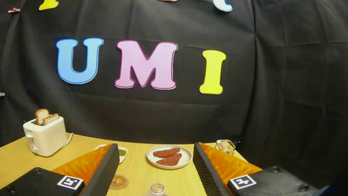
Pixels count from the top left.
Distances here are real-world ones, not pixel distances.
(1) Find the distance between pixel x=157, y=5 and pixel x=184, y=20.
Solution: Just about 8.2 inches.
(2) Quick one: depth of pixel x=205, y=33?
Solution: Close to 34.7 inches.
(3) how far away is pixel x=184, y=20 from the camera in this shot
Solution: It's 33.3 inches away.
